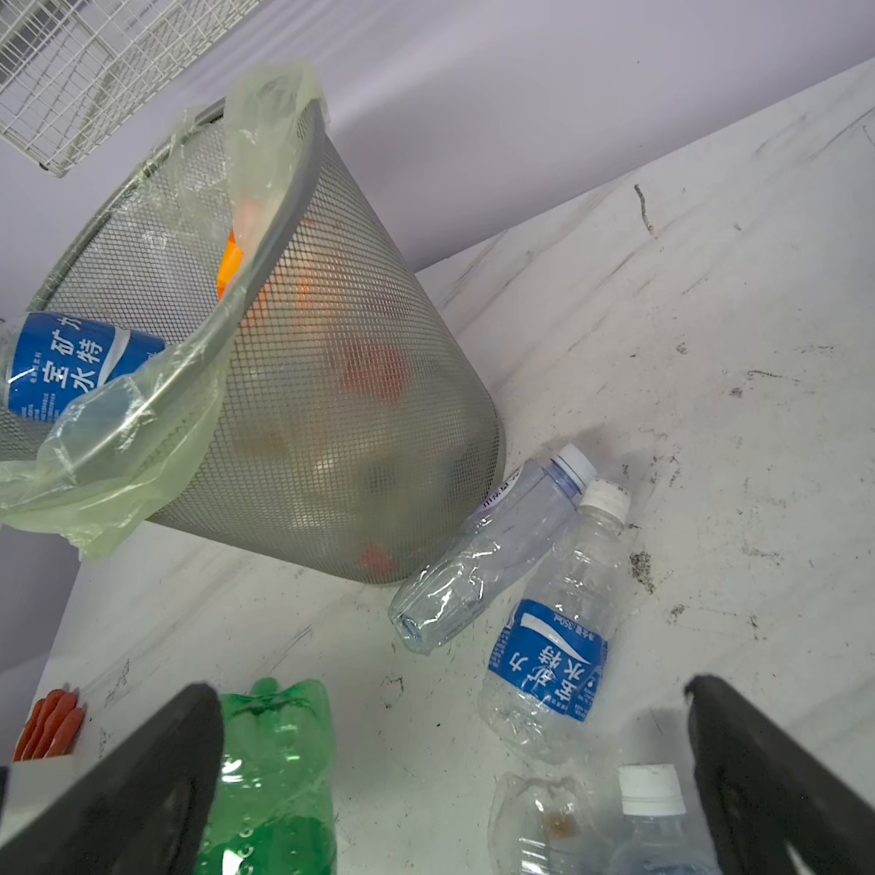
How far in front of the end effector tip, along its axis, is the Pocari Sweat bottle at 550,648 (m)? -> 0.147
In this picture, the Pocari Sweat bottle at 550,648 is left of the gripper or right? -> right
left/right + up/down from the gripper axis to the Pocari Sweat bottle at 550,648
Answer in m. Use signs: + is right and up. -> (0.065, -0.161)
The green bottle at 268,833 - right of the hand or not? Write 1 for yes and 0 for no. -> 0
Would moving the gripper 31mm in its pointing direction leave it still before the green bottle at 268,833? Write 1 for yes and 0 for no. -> 1
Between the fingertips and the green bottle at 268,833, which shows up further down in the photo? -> the green bottle at 268,833
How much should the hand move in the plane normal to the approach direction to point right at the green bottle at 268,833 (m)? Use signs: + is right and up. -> (-0.080, -0.171)
